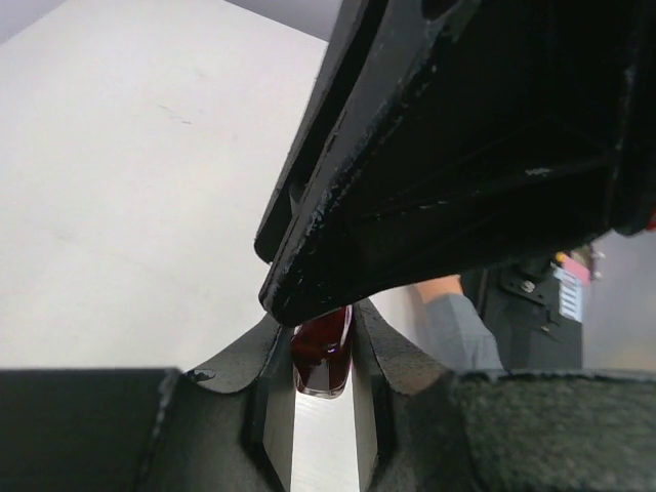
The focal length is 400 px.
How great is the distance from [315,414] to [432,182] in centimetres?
36.2

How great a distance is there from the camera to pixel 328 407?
400 mm

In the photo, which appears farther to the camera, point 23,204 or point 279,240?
point 23,204

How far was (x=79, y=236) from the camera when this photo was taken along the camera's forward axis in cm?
43.8

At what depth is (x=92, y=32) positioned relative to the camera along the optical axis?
59.8cm

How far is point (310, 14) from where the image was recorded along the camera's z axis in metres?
0.71

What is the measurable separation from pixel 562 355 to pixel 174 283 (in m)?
0.46

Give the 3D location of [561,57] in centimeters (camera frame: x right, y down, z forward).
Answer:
(3.8, -3.2, 6.5)

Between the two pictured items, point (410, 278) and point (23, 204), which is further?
point (23, 204)

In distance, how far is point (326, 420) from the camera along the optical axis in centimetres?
39.4

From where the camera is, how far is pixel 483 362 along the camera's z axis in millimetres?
399

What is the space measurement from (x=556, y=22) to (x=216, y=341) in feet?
1.32

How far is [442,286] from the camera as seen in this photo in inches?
17.45

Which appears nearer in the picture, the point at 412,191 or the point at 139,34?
the point at 412,191

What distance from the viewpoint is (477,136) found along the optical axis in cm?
7.3

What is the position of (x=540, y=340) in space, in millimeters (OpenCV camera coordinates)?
(253, 106, 479)

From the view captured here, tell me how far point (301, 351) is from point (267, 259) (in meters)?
0.03
